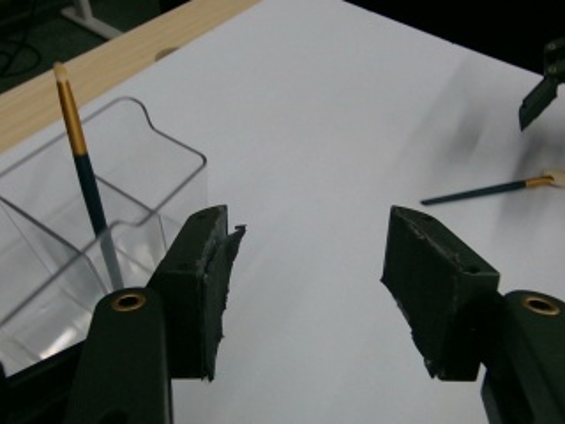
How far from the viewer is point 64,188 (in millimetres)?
205

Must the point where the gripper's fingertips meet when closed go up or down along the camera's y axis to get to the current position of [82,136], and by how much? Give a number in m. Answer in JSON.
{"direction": "up", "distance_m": 0.045}

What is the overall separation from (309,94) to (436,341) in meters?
0.362

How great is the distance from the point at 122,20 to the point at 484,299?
198.7 cm

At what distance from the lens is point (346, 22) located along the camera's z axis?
1.694ft

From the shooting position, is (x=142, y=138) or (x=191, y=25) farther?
(x=191, y=25)

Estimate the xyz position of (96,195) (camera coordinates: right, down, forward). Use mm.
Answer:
(-99, -9, 200)

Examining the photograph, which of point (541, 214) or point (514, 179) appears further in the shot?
point (514, 179)

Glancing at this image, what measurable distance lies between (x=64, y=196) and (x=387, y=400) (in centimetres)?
22.1

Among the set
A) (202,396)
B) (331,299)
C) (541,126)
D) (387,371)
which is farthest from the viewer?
(541,126)

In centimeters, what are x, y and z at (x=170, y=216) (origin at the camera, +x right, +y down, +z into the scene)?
(-5.9, 0.2, 20.2)

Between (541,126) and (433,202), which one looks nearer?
(433,202)

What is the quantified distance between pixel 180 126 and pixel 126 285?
0.638ft

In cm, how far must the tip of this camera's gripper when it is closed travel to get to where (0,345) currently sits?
13.3

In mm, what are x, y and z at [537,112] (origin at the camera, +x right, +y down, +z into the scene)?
(209, -82, 317)

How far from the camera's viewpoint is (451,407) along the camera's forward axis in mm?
232

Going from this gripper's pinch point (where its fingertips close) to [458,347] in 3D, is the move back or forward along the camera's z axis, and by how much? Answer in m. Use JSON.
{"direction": "back", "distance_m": 0.038}

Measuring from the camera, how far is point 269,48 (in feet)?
1.488

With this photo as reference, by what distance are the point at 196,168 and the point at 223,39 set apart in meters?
0.295

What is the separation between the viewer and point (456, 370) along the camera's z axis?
77 millimetres

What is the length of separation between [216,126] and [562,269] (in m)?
0.316

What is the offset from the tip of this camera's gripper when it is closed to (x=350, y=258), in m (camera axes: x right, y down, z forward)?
(0.043, 0.028, 0.175)

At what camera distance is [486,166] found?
37.1 cm

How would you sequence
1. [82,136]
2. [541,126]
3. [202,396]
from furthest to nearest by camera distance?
[541,126] → [202,396] → [82,136]

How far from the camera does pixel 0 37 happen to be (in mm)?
1507

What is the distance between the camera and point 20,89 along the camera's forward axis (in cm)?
38.9

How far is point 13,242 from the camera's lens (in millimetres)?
190
